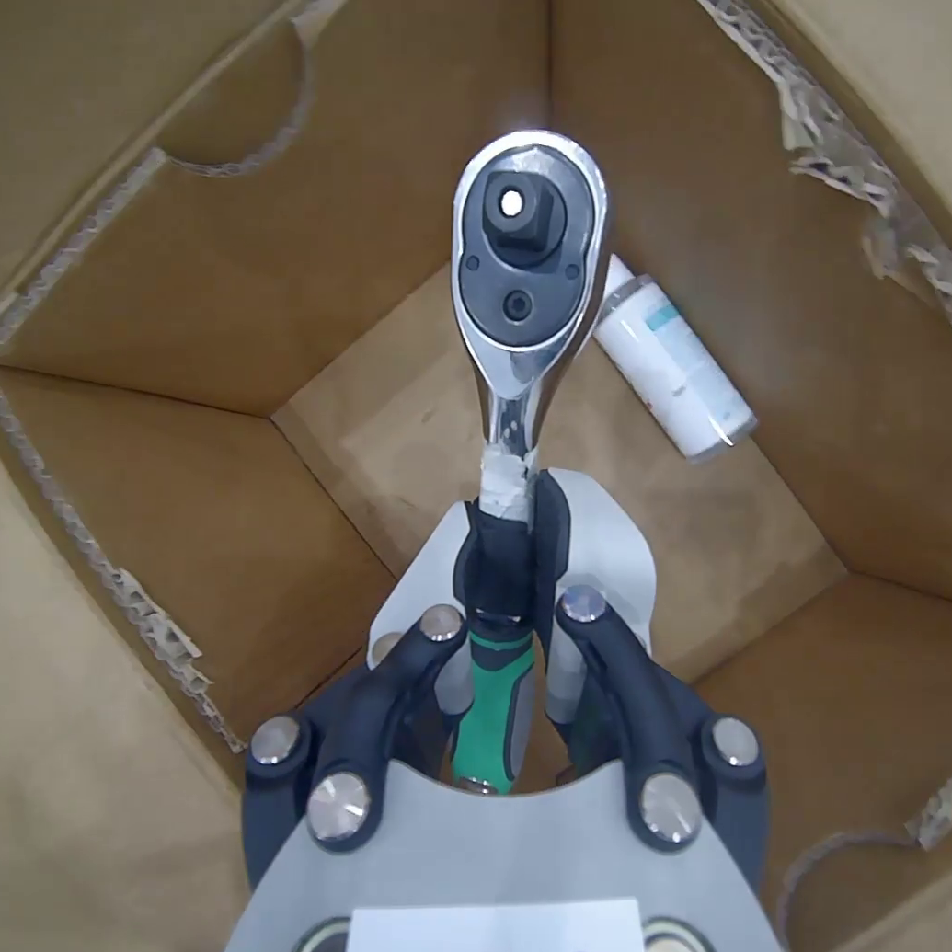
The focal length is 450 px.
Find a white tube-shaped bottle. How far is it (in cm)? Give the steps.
Location: (670, 367)
Edge pixels: (629, 384), (695, 334)
Apparent span = sqrt((695 - 629)^2 + (384 - 334)^2) = 83 px
Physical span: about 4.3 cm
Depth = focal length * physical span / apparent span = 450 * 4.3 / 83 = 23.3 cm
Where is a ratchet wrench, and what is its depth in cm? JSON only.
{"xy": [529, 267], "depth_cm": 8.6}
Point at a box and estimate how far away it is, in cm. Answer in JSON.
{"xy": [179, 274], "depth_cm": 14.6}
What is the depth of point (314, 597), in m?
0.20
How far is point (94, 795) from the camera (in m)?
0.12
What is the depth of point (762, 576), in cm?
25.9
